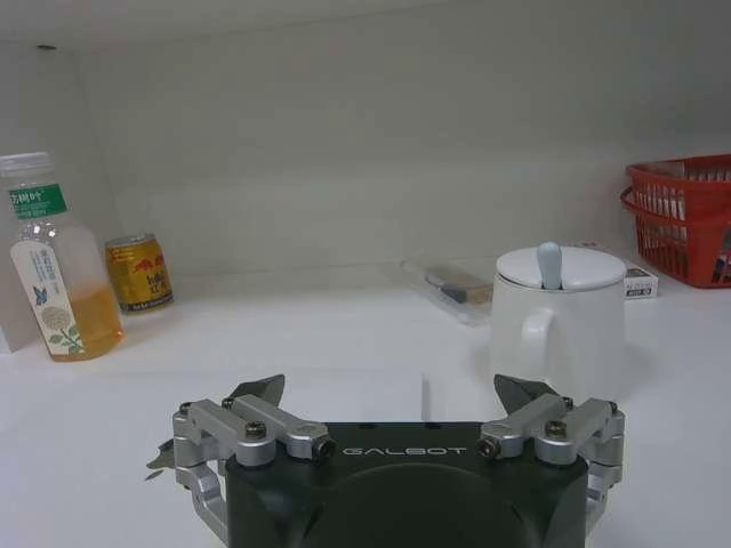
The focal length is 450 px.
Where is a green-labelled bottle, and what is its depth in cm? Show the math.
Location: (51, 263)
Edges: (14, 154), (97, 356)
Size in the image = sqrt((97 - 14)**2 + (356 - 154)**2) = 218 px
True size ~ 20.3 cm
Distance = focal length * true size / size in the image = 450 * 20.3 / 218 = 41.9 cm
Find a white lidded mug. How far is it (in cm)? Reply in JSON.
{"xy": [559, 316], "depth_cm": 27.9}
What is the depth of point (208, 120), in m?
0.61
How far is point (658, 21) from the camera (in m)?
0.53
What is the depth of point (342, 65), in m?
0.57
